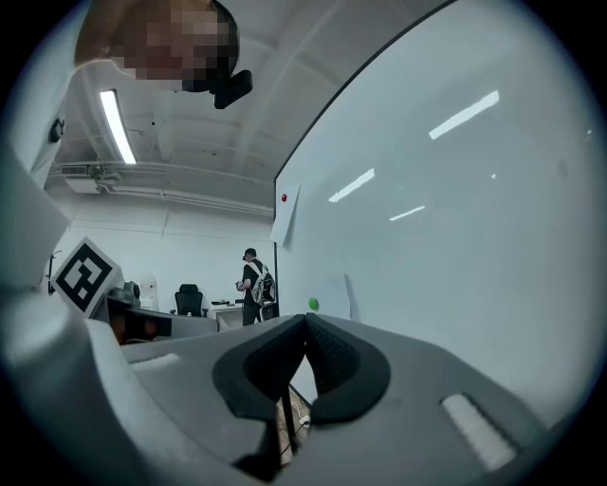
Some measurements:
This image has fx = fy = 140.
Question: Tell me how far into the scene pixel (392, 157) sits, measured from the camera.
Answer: It's roughly 18.6 centimetres from the lens.

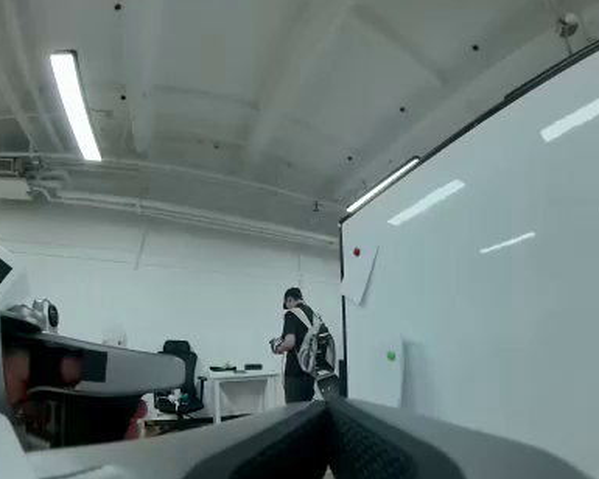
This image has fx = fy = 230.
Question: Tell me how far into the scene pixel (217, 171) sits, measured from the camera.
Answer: It's roughly 360.9 centimetres from the lens.

